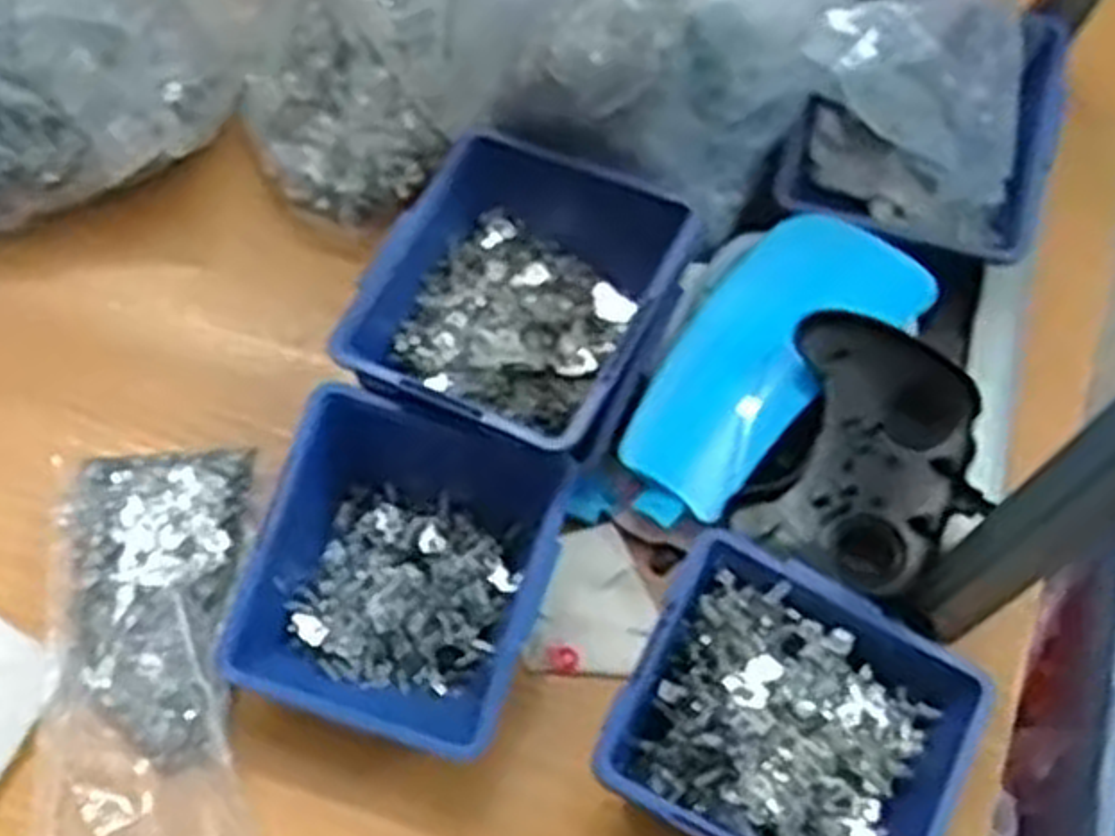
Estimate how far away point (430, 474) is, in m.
0.55
